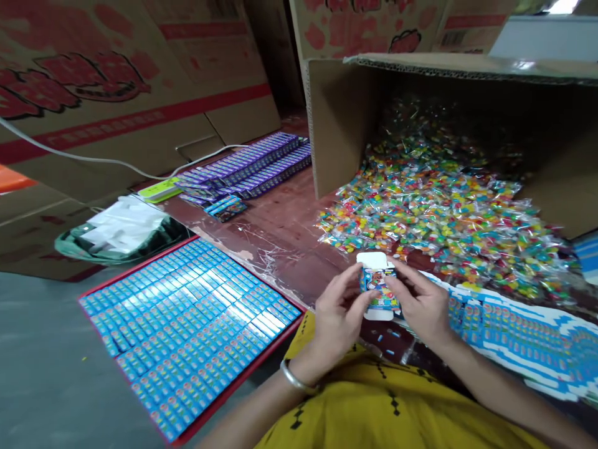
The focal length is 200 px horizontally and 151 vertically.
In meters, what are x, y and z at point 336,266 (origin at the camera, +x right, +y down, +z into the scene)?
(0.080, 0.120, 0.411)

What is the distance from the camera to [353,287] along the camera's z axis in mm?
297

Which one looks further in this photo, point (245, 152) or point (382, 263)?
point (245, 152)

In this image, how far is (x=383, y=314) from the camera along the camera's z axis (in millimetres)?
275

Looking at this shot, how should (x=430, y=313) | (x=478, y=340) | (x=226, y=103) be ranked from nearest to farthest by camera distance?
(x=430, y=313)
(x=478, y=340)
(x=226, y=103)

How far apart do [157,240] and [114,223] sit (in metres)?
0.249

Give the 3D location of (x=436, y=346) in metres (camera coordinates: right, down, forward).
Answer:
(0.173, 0.206, 0.218)

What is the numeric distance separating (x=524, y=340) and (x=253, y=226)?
23.66 inches

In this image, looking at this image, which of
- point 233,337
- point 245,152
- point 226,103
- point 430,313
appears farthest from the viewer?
point 226,103

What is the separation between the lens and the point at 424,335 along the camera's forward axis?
224 mm

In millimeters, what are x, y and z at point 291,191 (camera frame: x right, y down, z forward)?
(-18, -135, 612)

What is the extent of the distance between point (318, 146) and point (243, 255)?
343mm

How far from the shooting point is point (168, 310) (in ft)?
2.088

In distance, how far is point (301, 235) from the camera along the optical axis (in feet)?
1.595

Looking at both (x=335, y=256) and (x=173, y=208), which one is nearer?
(x=335, y=256)

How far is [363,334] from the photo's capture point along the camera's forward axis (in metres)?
0.323

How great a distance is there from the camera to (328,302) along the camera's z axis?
25.7 centimetres

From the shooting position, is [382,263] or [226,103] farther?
[226,103]

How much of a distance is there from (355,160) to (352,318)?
0.458 metres

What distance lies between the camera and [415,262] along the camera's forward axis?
38.5 cm

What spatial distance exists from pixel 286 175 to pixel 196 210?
29.1 centimetres

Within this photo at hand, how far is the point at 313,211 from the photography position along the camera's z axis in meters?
0.534

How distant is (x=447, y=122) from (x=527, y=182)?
0.994 feet
